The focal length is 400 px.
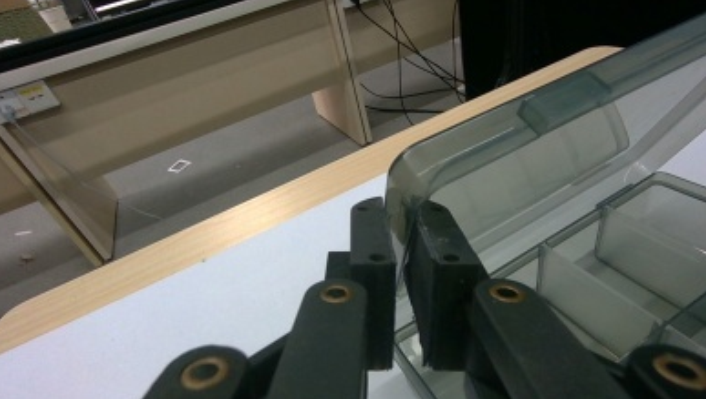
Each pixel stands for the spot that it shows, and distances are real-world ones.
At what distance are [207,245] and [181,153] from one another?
196.9 centimetres

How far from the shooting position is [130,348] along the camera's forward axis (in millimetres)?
272

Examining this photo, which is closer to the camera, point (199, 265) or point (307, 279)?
point (307, 279)

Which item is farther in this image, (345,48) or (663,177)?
(345,48)

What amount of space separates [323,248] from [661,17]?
112.9cm

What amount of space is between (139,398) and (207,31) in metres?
1.32

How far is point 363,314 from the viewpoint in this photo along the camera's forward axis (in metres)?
0.07

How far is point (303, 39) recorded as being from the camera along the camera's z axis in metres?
1.48

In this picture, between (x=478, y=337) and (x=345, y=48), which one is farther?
(x=345, y=48)

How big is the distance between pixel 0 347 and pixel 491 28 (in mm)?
1454

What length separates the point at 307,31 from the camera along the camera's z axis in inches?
57.88

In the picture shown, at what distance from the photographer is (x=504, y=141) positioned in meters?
0.10

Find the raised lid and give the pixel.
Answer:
[526,157]

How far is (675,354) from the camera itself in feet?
0.18

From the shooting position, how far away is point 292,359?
2.16 inches

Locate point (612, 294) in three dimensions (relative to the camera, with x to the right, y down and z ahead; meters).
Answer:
(0.120, 0.044, 0.178)

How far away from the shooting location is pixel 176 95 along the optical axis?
1.37 metres

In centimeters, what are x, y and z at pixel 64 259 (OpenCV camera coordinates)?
(-112.1, 23.5, 156.1)
